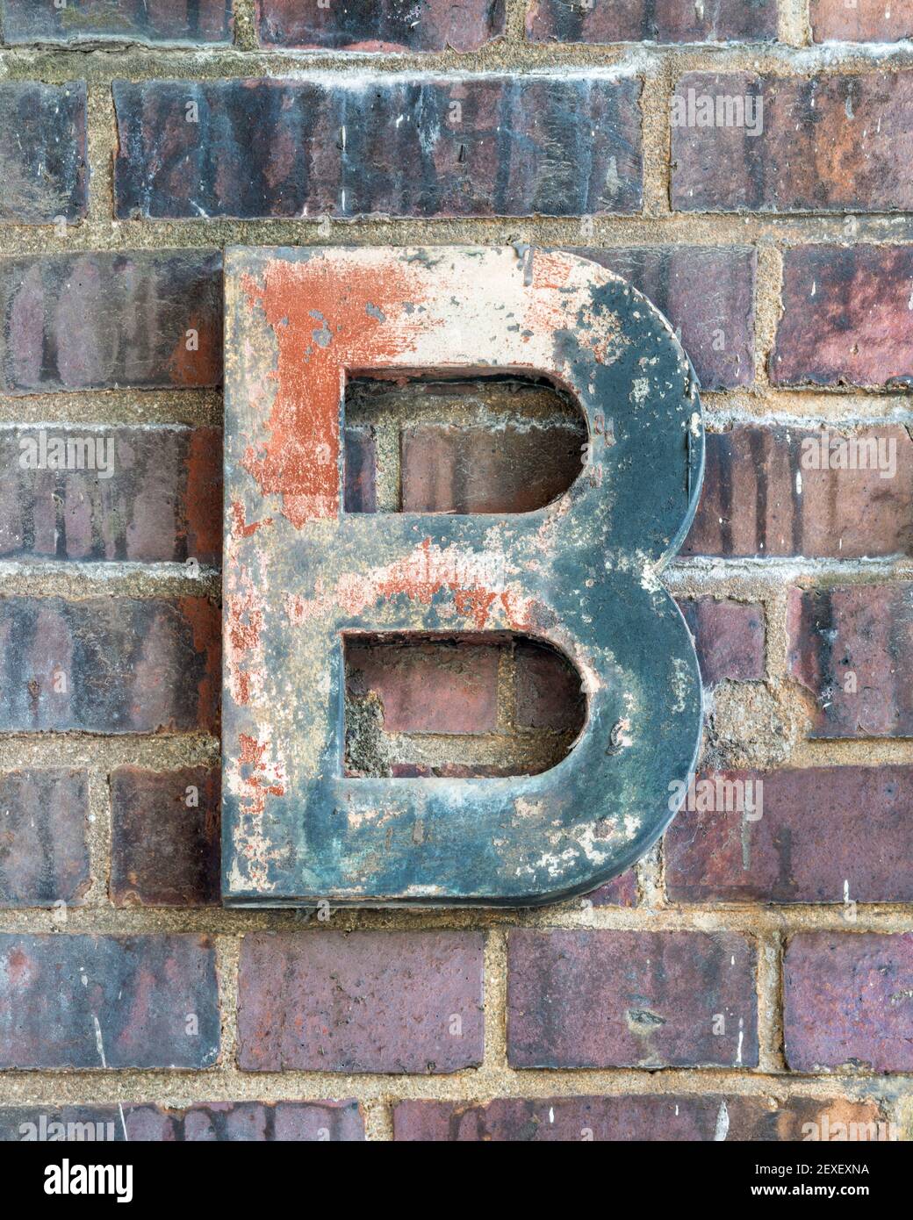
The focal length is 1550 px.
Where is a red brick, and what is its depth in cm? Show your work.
Location: (377, 149)
Opposite edges: (118, 153), (637, 146)
Size in the image = sqrt((637 - 118)^2 + (153 - 146)^2) = 519 px
Physical size ≈ 22.3 cm
Distance from the camera = focal length * physical size / size in the image = 1550 * 22.3 / 519 = 66.6 cm
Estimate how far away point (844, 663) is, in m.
0.67
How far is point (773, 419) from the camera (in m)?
0.67
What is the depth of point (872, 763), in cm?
67.1
